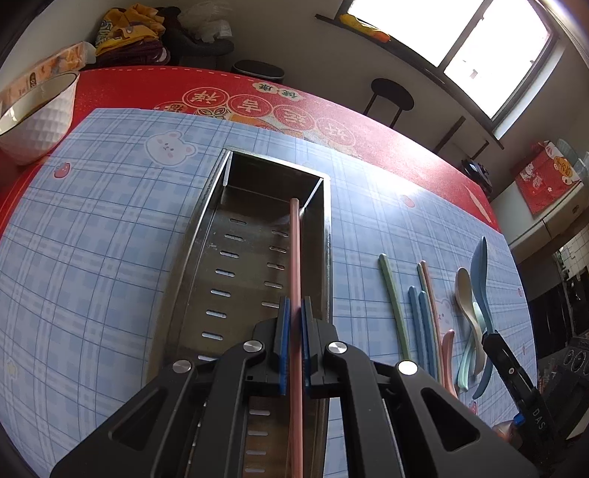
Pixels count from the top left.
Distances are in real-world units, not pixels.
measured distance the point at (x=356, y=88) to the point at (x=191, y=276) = 121 cm
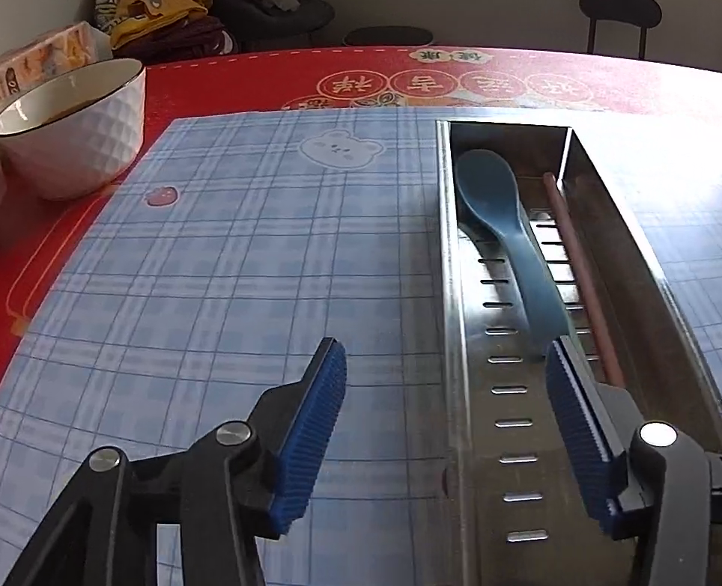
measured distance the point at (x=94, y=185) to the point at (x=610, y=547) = 38 cm
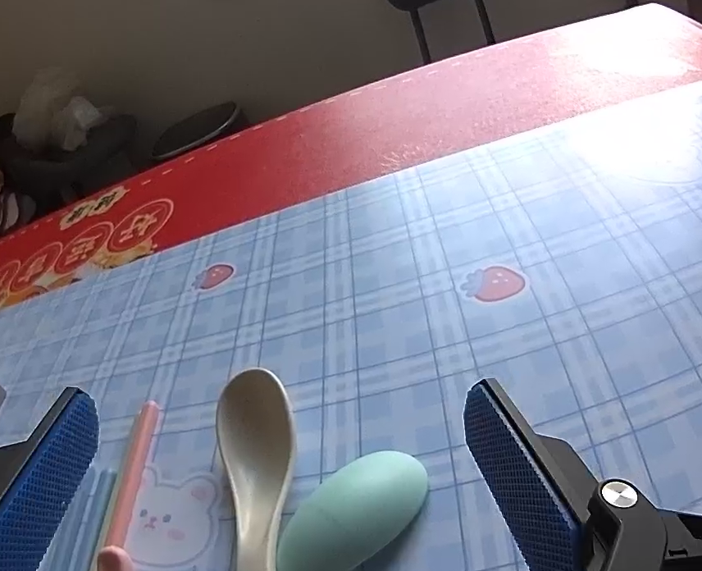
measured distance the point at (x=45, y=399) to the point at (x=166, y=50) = 106 cm
